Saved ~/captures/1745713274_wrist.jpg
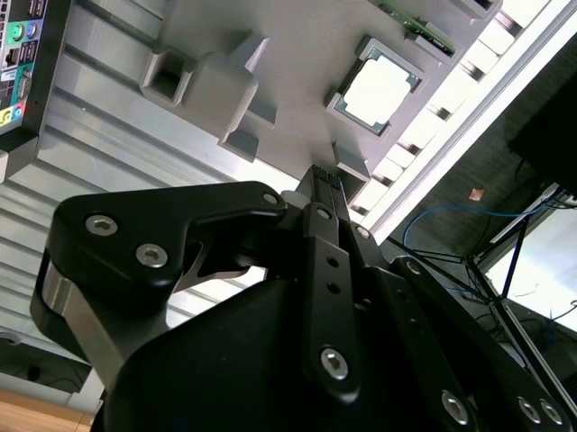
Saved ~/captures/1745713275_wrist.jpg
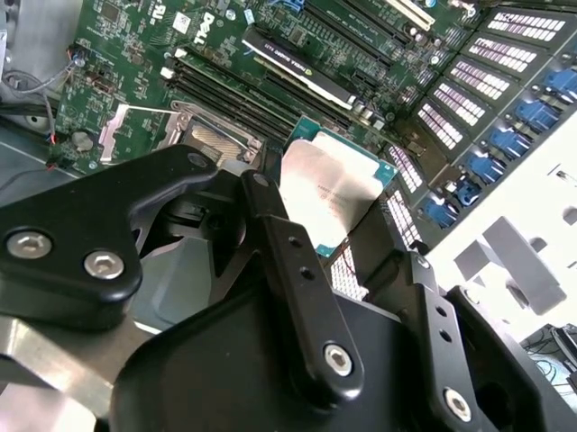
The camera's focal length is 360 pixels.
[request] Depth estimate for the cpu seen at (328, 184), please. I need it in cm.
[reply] Roughly 14.5 cm from the viewpoint.
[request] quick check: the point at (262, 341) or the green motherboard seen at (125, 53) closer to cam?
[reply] Pretty sure it's the point at (262, 341).
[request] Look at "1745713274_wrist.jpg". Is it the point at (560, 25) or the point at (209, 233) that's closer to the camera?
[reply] the point at (209, 233)
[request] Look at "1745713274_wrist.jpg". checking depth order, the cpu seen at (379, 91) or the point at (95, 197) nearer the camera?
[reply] I'd say the point at (95, 197).
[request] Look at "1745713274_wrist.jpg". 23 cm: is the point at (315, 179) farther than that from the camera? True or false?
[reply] False
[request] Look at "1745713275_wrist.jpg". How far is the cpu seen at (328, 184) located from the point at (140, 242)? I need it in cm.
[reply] Estimated: 7.9 cm.
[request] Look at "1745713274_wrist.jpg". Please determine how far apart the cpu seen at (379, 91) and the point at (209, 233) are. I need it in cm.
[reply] Best guess: 23.3 cm.
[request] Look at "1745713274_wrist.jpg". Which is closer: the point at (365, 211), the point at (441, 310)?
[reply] The nearer one is the point at (441, 310).
